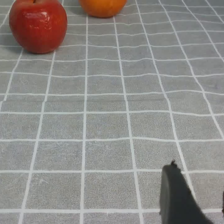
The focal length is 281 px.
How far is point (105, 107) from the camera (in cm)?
33.9
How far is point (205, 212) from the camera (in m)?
0.240
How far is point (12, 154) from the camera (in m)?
0.289
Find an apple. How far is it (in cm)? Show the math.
Location: (38, 25)
Edges: (10, 26), (67, 26)
Size in the image = 67 - 10 = 57 px
Actual size ~ 8.0 cm
Depth = focal length * actual size / size in the image = 281 * 8.0 / 57 = 39.4 cm
